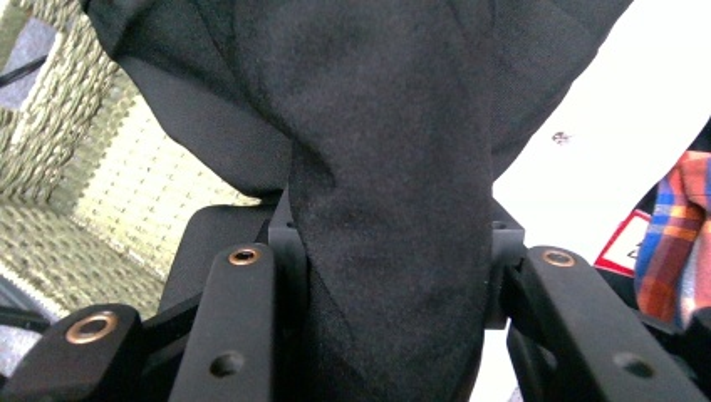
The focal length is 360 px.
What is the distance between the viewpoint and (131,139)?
373 mm

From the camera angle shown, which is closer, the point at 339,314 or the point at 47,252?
the point at 339,314

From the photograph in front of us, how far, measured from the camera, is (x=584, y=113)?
0.31 metres

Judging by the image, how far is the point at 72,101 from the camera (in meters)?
0.35

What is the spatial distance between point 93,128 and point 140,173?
0.07 metres

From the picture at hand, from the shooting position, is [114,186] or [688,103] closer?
[688,103]

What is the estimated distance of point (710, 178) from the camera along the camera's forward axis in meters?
0.28

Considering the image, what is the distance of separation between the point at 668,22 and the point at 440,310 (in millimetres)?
380

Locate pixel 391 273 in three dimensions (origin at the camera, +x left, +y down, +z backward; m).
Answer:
(-0.007, 0.014, -0.069)

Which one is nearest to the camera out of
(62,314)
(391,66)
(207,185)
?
(391,66)

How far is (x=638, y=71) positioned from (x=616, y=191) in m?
0.10

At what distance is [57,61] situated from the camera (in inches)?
12.71

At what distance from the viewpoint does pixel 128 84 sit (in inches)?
14.76

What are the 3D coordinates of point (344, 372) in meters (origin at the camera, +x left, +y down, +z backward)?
(0.002, 0.035, -0.073)

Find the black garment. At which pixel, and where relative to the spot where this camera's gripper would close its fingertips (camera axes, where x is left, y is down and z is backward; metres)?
[378,168], offset (0.006, -0.012, 0.047)

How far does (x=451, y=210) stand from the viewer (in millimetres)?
70

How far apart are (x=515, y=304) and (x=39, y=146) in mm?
433

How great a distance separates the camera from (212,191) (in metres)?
0.36
